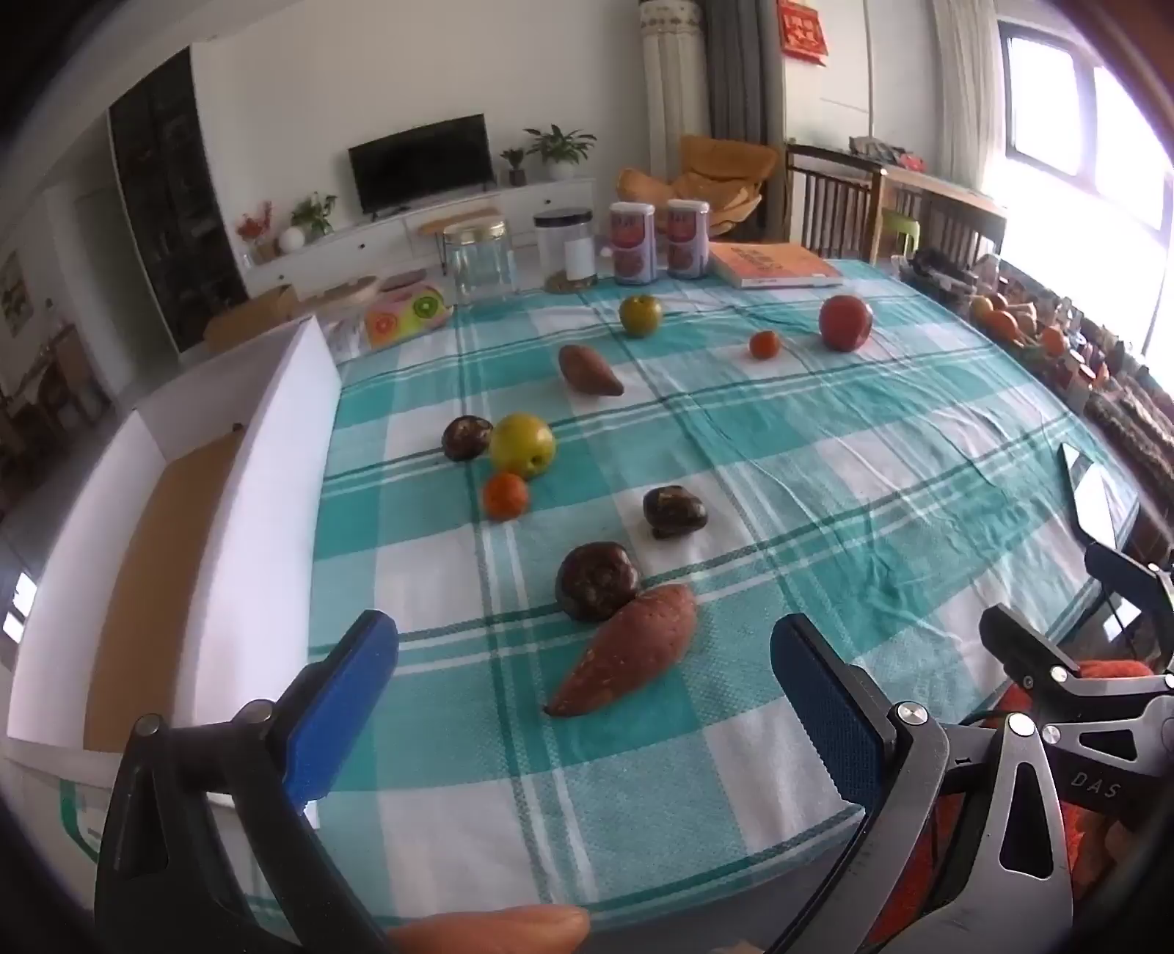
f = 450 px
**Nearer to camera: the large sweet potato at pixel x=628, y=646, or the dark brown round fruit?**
the large sweet potato

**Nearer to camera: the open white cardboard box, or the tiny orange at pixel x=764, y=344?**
the open white cardboard box

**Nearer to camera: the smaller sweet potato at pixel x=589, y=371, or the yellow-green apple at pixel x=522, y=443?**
the yellow-green apple

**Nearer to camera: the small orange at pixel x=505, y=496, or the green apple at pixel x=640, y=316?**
the small orange

